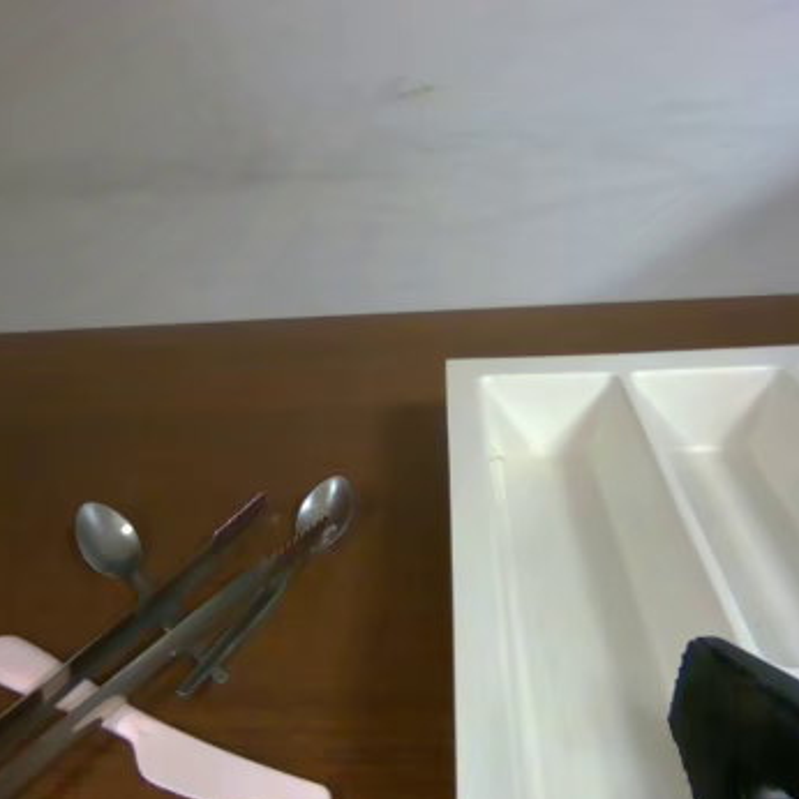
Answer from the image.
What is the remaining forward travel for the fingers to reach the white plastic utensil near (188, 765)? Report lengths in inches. Around 4.7 inches.
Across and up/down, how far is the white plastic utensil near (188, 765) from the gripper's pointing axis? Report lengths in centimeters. Left 5.0 centimeters, down 16.2 centimeters.
